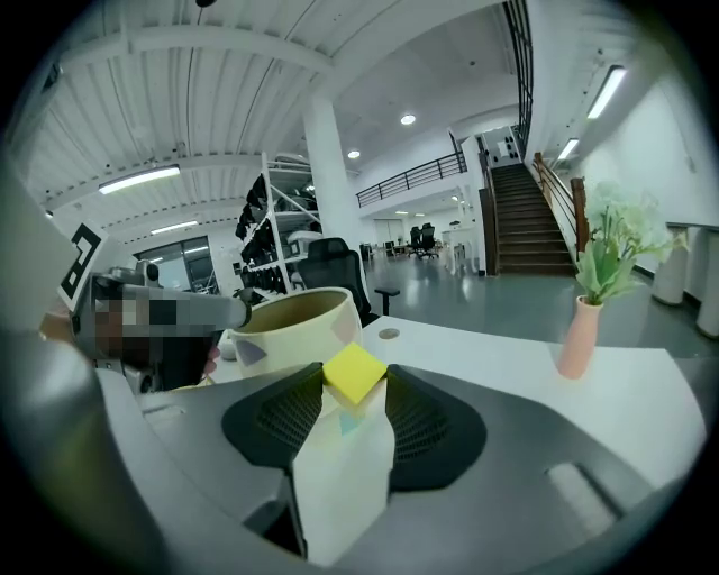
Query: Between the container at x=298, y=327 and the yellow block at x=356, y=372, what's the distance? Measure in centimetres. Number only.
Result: 8.0
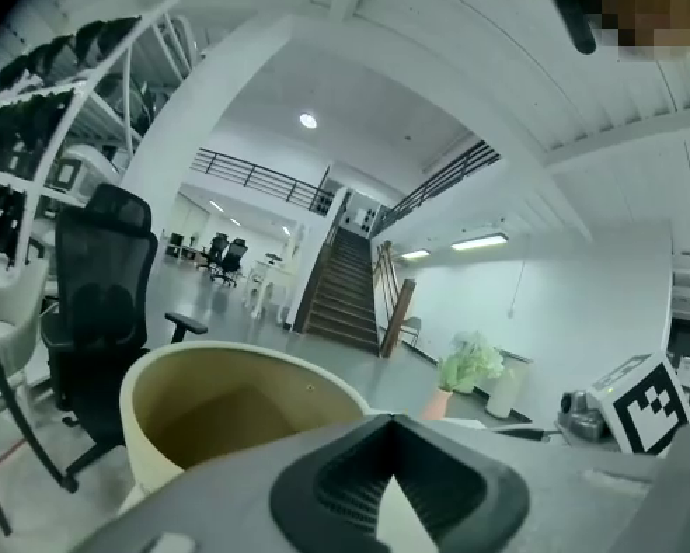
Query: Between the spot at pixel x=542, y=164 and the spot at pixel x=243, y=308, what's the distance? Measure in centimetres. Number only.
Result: 401.9
